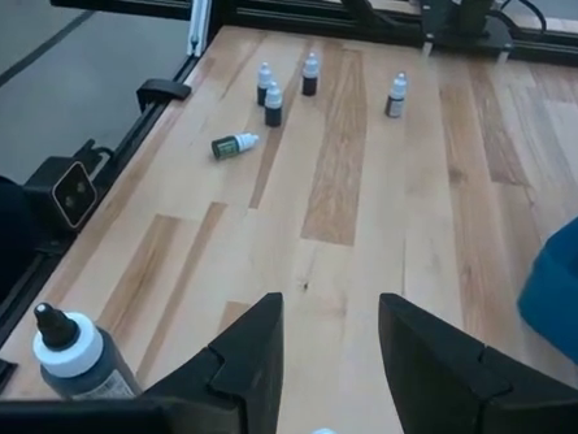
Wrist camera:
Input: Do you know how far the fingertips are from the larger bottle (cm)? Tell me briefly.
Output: Straight-line range from the fingertips to the larger bottle: 14.6 centimetres.
